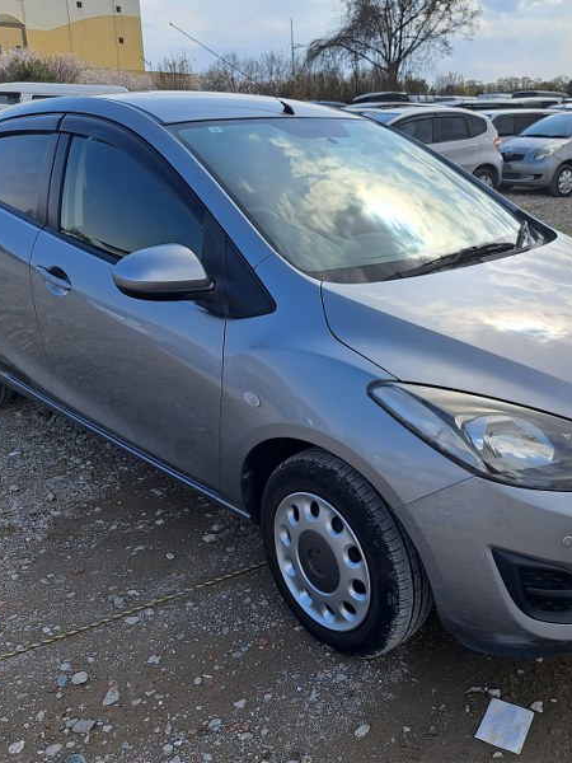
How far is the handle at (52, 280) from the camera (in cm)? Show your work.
Opposite edges: (38, 265), (67, 292)
Physical size ≈ 14.5 cm
Apparent size = √((67 - 38)² + (292 - 265)²) = 40 px
Focal length ≈ 700 px
Distance = focal length × physical size / apparent size = 700 × 14.5 / 40 = 253.8 cm
